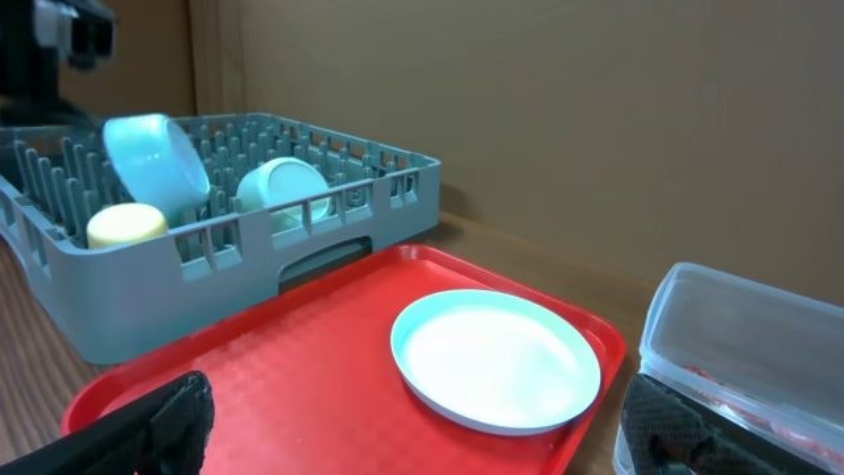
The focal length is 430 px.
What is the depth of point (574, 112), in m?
0.58
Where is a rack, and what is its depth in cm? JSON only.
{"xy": [331, 218], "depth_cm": 50.8}
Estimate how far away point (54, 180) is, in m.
0.53
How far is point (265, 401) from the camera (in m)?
0.33
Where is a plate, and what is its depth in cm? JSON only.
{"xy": [495, 356], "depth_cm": 39.6}
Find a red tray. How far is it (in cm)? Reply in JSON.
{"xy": [265, 384], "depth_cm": 34.3}
